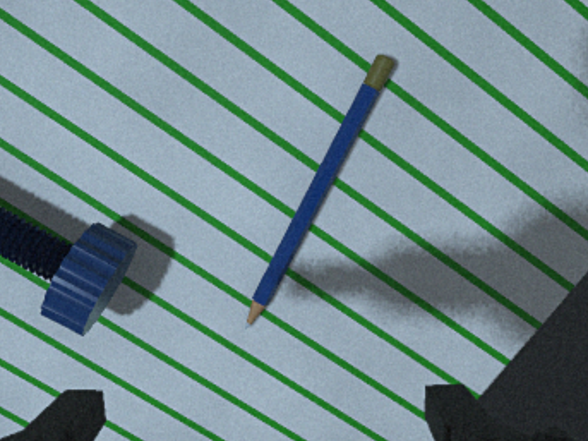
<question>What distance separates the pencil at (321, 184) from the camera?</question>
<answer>approximately 27.3 centimeters</answer>
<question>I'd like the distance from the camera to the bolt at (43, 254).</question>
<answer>approximately 25.5 centimeters</answer>
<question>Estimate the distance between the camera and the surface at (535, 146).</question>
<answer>approximately 27.8 centimeters</answer>
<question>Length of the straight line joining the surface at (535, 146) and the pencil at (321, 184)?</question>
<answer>approximately 10.2 centimeters</answer>
